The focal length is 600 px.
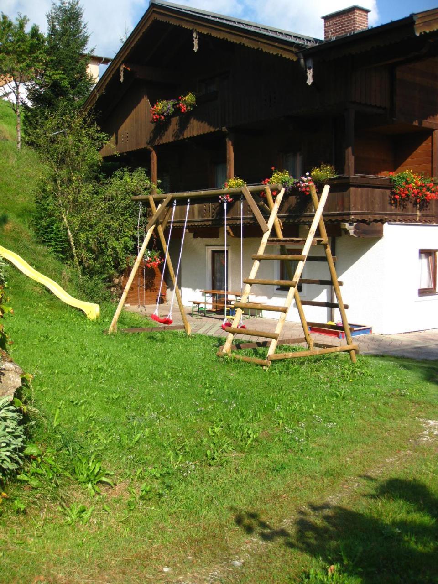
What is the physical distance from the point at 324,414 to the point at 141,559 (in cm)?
315

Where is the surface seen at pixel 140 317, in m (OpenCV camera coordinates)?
(-1.77, 0.57, 13.48)

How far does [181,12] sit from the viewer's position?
1748cm

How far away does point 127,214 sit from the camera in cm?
1816

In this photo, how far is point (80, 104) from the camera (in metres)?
23.8

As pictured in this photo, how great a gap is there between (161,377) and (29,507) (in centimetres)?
323

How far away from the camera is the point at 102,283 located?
1600cm

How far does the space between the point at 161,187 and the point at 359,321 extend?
10989 millimetres

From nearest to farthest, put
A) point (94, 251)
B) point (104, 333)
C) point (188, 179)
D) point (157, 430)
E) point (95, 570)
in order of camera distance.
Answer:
1. point (95, 570)
2. point (157, 430)
3. point (104, 333)
4. point (94, 251)
5. point (188, 179)

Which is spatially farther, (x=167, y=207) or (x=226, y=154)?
(x=226, y=154)

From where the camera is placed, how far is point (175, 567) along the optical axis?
3.67 m

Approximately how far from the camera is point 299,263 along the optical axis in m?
8.20

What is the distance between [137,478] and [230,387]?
255cm

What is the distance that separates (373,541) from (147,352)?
5173mm

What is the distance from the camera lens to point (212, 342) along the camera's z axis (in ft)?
33.6

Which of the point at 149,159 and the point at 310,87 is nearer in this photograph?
the point at 310,87

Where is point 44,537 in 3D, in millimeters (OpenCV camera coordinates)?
(-1121, 1578, 3830)

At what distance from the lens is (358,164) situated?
15.9m

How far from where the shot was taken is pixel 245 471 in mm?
4965

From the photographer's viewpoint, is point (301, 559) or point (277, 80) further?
point (277, 80)

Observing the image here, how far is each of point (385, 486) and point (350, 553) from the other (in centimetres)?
118

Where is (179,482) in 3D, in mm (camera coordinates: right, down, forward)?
(-309, 1490, 4664)

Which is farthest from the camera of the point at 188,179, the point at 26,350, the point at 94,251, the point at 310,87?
the point at 188,179
